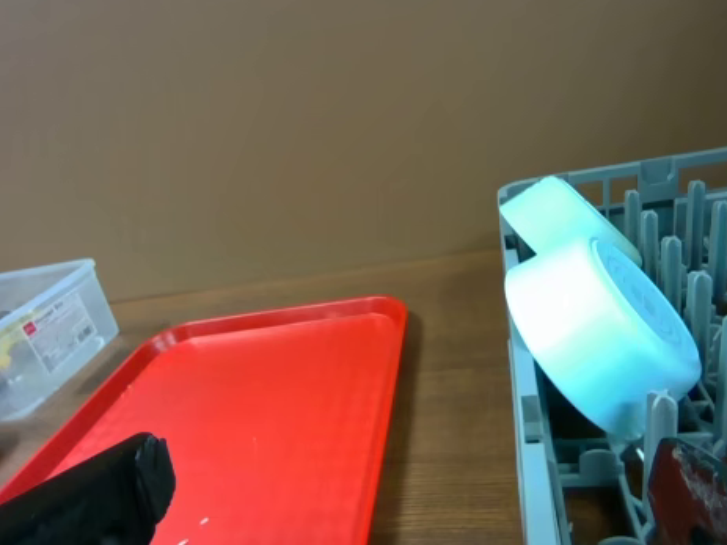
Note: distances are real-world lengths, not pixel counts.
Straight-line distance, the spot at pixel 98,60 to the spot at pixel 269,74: 20.4 cm.
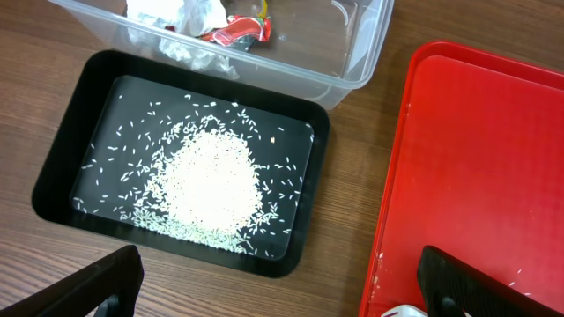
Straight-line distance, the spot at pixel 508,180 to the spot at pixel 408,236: 14.9 cm.
